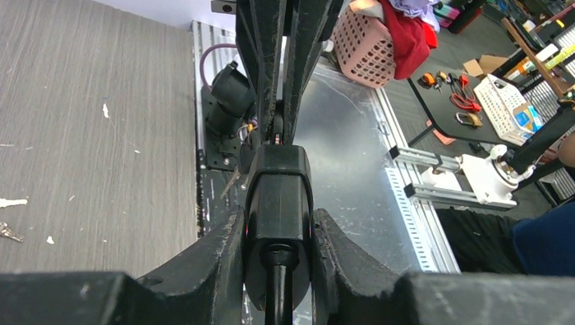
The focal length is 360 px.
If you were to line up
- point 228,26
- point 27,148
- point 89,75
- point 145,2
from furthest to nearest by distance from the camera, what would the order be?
point 228,26, point 145,2, point 89,75, point 27,148

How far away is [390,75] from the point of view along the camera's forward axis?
989mm

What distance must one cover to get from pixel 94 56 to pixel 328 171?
0.51 m

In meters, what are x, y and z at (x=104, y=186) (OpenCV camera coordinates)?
(-0.267, 0.036, 0.511)

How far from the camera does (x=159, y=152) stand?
59.0 cm

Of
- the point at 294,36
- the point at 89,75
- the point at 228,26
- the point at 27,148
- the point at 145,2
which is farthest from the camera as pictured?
the point at 228,26

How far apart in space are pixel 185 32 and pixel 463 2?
4.53 meters

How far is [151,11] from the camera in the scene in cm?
77.8

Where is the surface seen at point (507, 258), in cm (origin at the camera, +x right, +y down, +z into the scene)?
(63.3, 27.6, 102.0)

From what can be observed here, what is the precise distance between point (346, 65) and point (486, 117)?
770mm

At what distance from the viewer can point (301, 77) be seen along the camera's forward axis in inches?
7.05

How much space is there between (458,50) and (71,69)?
14.268 ft

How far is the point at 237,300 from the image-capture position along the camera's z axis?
0.348 ft

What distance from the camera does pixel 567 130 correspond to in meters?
0.84

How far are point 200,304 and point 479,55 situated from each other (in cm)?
507.6

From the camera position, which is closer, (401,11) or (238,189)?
(238,189)

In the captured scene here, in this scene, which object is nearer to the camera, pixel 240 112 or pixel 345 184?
pixel 240 112

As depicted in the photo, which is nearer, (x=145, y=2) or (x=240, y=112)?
(x=240, y=112)

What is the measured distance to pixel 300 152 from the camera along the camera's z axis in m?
0.15

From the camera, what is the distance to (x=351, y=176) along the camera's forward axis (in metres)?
0.80

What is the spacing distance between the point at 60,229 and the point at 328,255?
0.47 metres

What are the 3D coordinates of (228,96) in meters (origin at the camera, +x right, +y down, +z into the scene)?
(-0.094, -0.106, 0.572)

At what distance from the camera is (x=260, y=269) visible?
0.12 meters
